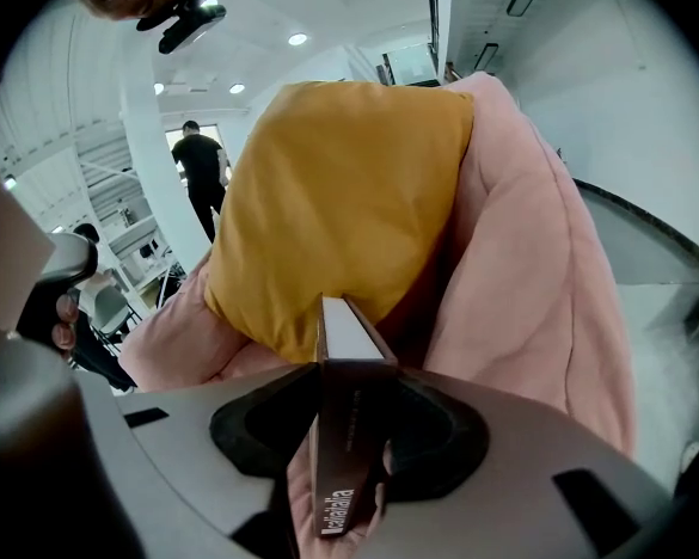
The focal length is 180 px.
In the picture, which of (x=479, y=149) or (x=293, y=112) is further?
(x=293, y=112)

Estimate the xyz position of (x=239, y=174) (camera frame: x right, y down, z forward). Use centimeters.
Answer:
(-16.7, -15.8, 22.6)

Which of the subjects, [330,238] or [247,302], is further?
[247,302]

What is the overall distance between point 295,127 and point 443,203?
0.221m

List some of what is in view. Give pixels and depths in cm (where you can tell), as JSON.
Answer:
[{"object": "pink cushion", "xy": [527, 272]}, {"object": "yellow pillow", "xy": [337, 201], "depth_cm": 19.4}]

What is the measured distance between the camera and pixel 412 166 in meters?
0.176

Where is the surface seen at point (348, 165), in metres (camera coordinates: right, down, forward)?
(-0.001, -0.132, 0.187)

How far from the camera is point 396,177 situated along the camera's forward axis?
0.591 feet

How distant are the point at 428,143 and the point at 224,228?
0.302m

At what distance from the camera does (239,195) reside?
8.91 inches

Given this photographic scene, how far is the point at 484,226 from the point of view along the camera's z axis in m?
0.141

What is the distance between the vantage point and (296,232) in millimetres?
209

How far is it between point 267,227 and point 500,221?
25.5cm

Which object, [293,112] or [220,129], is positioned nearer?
[293,112]

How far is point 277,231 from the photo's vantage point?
0.214m

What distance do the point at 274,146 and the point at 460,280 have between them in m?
0.281

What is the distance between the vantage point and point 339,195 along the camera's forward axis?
193 mm

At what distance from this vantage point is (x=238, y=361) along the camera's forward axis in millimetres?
311
